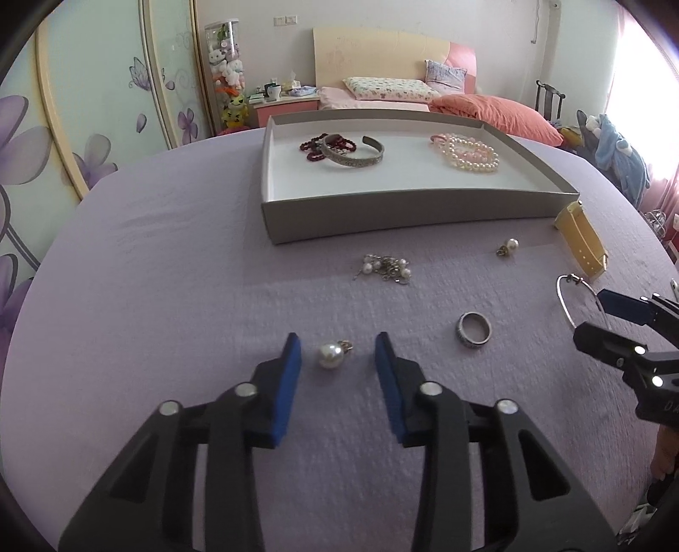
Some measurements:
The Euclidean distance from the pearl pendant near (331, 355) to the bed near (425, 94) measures 196.9 cm.
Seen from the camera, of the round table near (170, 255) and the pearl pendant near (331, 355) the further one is the round table.
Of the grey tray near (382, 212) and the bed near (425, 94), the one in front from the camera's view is the grey tray.
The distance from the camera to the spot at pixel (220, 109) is 155.3 cm.
